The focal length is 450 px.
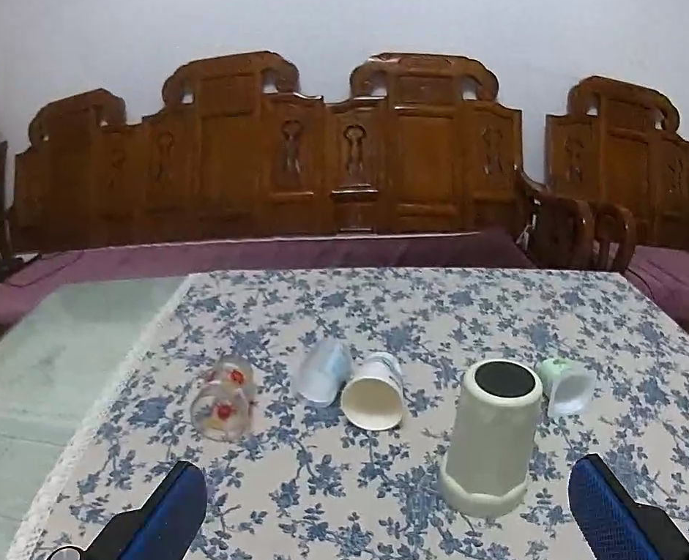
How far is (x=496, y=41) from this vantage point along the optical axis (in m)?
1.433

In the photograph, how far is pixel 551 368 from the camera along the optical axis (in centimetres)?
51.3

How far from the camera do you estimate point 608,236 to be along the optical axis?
42.94 inches

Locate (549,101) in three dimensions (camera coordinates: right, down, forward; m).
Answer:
(0.750, -0.701, 1.486)

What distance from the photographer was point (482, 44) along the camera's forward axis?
1.443m

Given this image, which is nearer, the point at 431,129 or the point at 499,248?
the point at 499,248

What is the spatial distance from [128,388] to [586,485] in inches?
24.51

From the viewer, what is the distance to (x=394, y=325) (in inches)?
28.43

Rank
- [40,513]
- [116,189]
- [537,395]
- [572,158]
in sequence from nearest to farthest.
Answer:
[537,395], [40,513], [572,158], [116,189]

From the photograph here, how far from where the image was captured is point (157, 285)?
92.2 cm

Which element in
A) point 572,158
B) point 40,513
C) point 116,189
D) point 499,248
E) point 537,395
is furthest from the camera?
point 116,189

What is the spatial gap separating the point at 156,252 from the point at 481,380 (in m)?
1.400

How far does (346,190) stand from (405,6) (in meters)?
0.732

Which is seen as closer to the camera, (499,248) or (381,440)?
(381,440)

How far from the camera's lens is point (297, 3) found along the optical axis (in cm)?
143.1

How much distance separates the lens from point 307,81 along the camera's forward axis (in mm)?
1531

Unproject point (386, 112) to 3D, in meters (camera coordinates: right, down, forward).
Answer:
(0.139, -0.597, 1.515)

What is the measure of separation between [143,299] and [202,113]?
961mm

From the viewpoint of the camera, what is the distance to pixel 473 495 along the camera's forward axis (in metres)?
0.363

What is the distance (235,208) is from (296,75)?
20.96 inches

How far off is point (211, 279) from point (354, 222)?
758 mm

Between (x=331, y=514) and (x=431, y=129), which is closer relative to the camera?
(x=331, y=514)

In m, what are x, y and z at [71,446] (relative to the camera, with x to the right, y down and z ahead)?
(-0.352, 0.195, 0.464)
